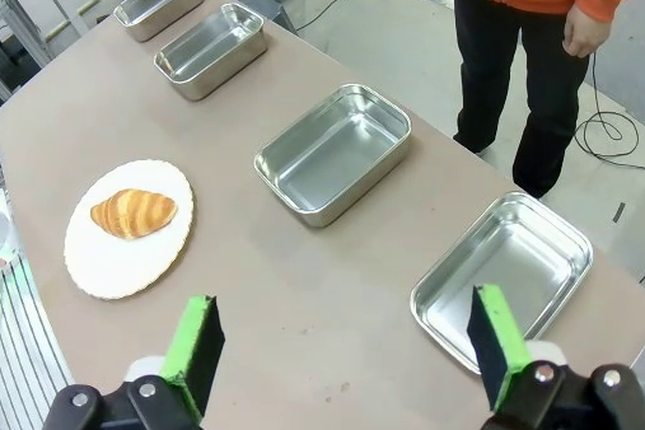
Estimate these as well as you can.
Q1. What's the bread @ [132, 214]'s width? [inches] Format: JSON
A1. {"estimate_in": 2.7}

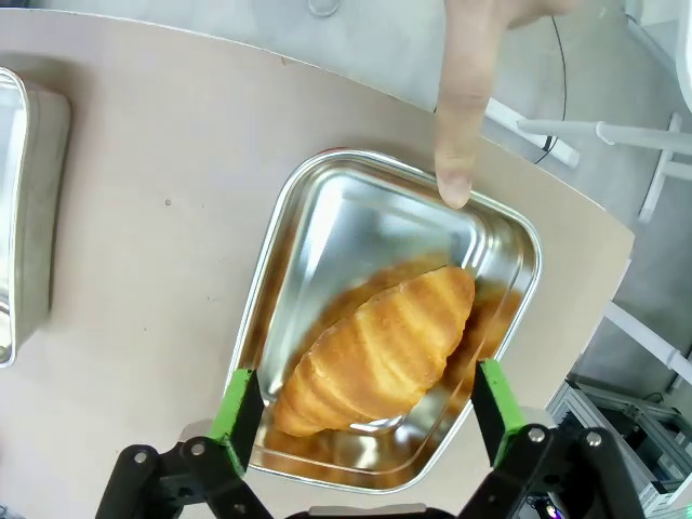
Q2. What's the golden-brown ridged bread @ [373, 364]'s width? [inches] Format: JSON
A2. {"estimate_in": 2.4}

